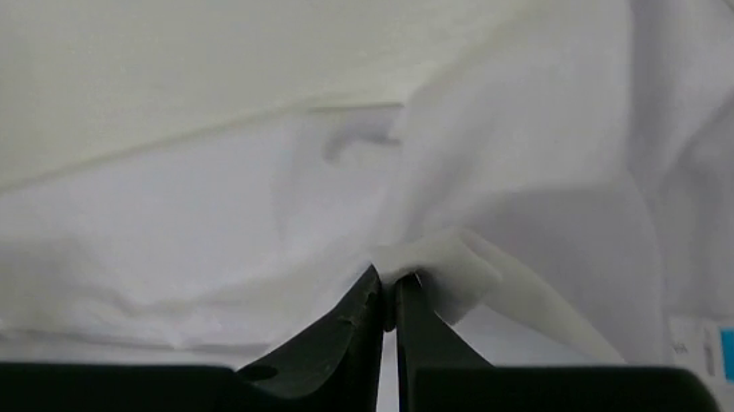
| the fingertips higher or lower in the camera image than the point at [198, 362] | higher |
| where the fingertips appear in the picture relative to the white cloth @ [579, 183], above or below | below |
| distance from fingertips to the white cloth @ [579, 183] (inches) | 3.1 |
